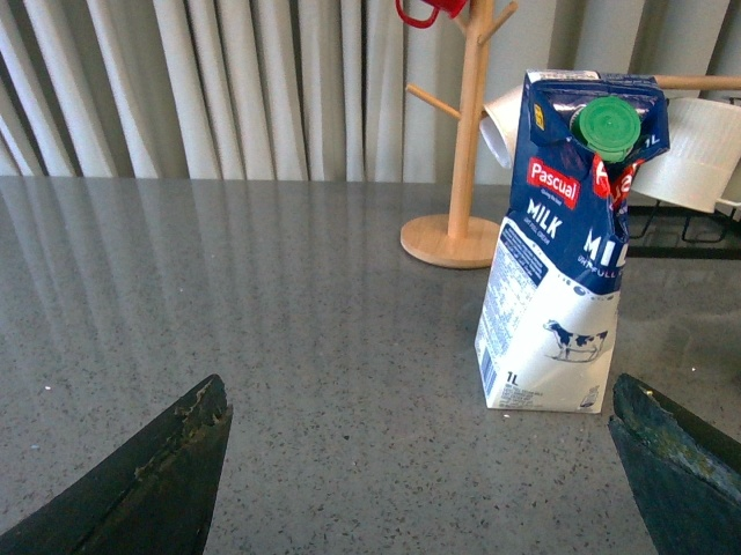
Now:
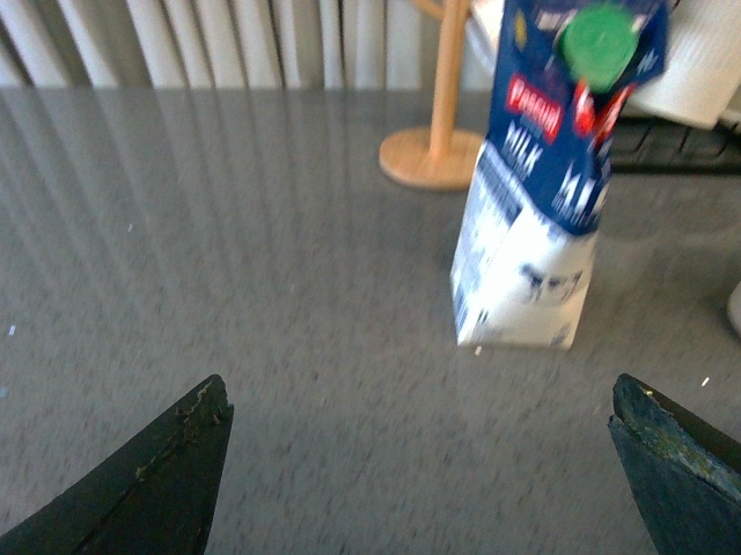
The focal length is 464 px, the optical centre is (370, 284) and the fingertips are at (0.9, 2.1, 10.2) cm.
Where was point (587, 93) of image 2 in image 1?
[602, 166]
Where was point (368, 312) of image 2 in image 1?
[396, 378]
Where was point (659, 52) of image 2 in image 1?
[659, 136]
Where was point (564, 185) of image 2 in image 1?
[586, 246]
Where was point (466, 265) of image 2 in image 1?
[492, 328]
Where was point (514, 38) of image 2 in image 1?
[533, 124]
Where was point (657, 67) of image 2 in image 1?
[660, 146]
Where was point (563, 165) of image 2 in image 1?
[584, 229]
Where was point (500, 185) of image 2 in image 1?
[524, 252]
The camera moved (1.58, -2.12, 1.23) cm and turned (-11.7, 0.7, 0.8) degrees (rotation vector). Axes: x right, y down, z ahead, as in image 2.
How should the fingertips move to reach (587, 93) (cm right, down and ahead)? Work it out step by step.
In image 1: (602, 166)
Lens distortion: small
With the camera's turn undone = (602, 166) rotated by (11.7, -0.7, -0.8) degrees = (610, 56)
Parallax in y = 56 - 93 = -37 px
Pixels from centre = 56 - 284 = -228 px
Depth = (focal length × move down - pixels from centre × move ahead) / parallax = (464 × (-2.12) - (-228) × 1.23) / (-37) = (-983.68 - (-280.44)) / (-37) = -703.24 / (-37) = 19.0 cm
Right of the camera = (x - centre x) × depth / focal length = (587 - 370) × 19.0 / 464 = 8.9 cm
Down from the camera = (y - centre y) × depth / focal length = (93 - 284) × 19.0 / 464 = -7.8 cm
Offset = (right, down, depth) - fingertips = (8.9, -7.8, 19.0) - (0.9, 2.1, 10.2) = (8.0, -9.9, 8.8) cm
Between the fingers? no
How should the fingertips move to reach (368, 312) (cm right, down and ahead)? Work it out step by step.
In image 1: (396, 378)
Lens distortion: small
With the camera's turn undone = (396, 378) rotated by (11.7, -0.7, -0.8) degrees = (390, 282)
Parallax in y = 282 - 312 = -30 px
Pixels from centre = 282 - 284 = -2 px
Depth = (focal length × move down - pixels from centre × move ahead) / parallax = (464 × (-2.12) - (-2) × 1.23) / (-30) = (-983.68 - (-2.46)) / (-30) = -981.22 / (-30) = 32.7 cm
Right of the camera = (x - centre x) × depth / focal length = (368 - 370) × 32.7 / 464 = -0.1 cm
Down from the camera = (y - centre y) × depth / focal length = (312 - 284) × 32.7 / 464 = 2.0 cm
Offset = (right, down, depth) - fingertips = (-0.1, 2.0, 32.7) - (0.9, 2.1, 10.2) = (-1.0, -0.1, 22.5) cm
Between the fingers? no
